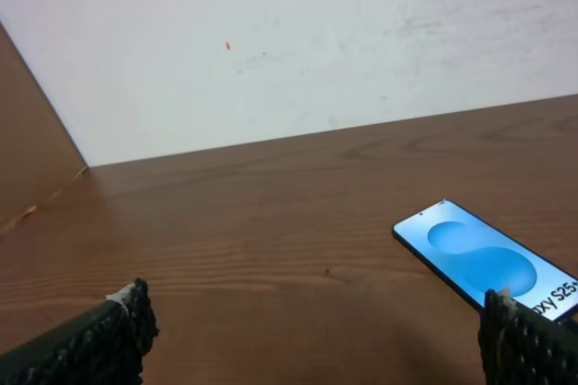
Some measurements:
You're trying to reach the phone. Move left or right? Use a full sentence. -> The side of the gripper that the phone is on is the right.
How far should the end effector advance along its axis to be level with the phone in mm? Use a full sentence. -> The axial distance from the jaws to the phone is 168 mm.
